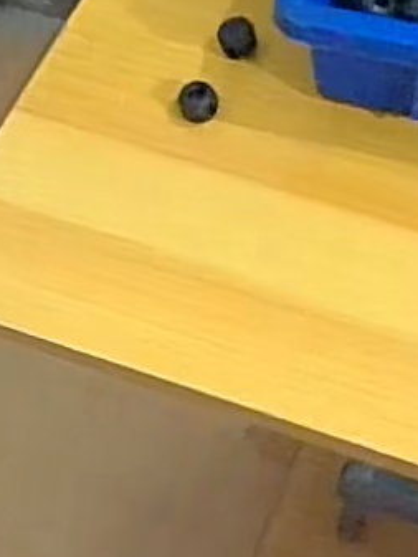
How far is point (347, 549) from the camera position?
2.646 ft

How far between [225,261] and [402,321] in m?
0.08

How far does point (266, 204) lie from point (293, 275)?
38mm

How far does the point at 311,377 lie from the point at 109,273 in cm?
9.1

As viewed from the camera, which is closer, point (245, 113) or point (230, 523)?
point (245, 113)

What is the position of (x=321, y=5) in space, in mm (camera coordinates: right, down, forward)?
(47, -110, 412)

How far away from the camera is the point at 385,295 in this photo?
1.272 ft

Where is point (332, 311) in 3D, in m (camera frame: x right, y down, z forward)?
(0.050, 0.013, 0.388)

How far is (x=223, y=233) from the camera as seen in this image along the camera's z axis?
0.41 m

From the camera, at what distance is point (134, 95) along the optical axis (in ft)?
1.51

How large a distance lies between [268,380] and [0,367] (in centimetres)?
59.6

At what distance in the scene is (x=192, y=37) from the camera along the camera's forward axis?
47.8 cm

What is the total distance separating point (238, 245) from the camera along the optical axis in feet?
1.33

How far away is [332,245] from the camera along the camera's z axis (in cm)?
40.2

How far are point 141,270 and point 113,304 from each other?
1.9 cm

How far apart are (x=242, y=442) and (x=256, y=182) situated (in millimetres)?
472

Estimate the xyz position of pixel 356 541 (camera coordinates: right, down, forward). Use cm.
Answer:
(12.6, 22.6, 80.5)

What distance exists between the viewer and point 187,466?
0.86m

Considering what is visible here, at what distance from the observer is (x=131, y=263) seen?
39.9cm
